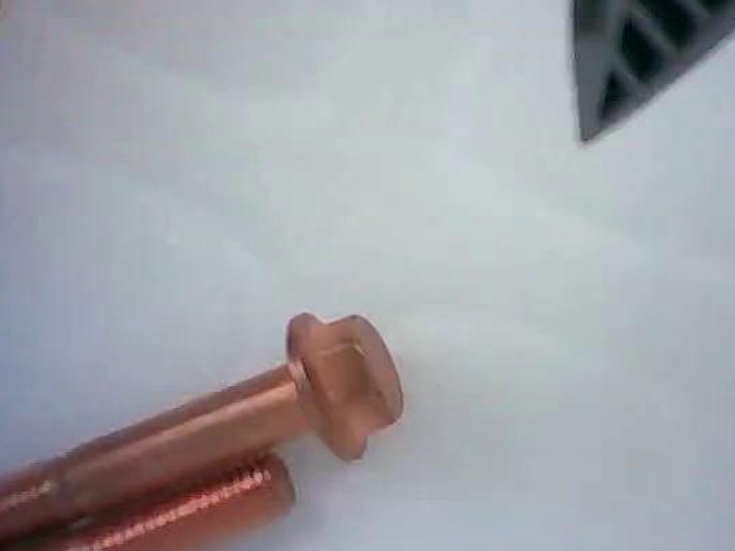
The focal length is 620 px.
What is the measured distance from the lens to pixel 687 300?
0.21 metres

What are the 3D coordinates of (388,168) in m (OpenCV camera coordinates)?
(0.007, -0.037, 0.212)

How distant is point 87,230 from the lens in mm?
211

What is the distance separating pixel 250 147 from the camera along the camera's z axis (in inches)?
8.39

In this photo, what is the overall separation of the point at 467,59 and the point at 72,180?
0.14 meters

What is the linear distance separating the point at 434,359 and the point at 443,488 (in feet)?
0.14

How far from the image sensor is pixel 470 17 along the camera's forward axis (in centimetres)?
21.3

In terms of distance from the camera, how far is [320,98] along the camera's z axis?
0.21m

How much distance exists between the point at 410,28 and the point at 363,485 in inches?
6.11

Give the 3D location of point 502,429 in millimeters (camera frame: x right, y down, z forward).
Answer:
(44, 51, 207)

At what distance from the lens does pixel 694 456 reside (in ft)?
0.67

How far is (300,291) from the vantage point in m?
0.21

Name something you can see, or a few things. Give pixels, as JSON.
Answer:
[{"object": "bolt", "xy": [334, 390]}]

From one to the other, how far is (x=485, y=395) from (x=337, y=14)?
5.47 inches

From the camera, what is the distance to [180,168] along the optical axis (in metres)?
0.21
